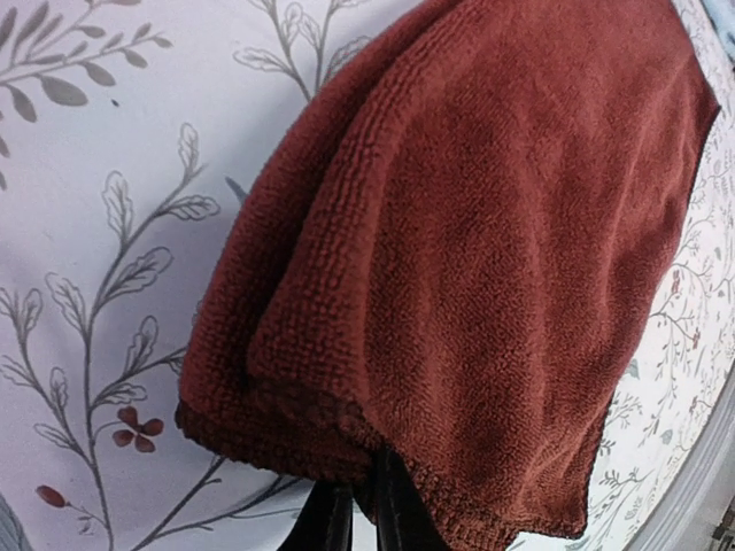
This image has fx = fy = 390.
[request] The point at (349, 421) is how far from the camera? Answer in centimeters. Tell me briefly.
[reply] In this image, the depth of the point at (349, 421) is roughly 7.3 cm.
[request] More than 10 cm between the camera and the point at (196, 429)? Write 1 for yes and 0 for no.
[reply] 0
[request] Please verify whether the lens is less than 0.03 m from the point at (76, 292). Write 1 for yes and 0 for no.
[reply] 0
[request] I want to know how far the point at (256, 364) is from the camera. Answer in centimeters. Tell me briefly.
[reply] The point at (256, 364) is at a depth of 6.8 cm.
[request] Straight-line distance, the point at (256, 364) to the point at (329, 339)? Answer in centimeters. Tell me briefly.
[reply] The straight-line distance between the point at (256, 364) and the point at (329, 339) is 1.4 cm.
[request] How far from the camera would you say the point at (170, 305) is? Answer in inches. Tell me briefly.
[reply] Along the camera's viewing axis, the point at (170, 305) is 3.1 in out.
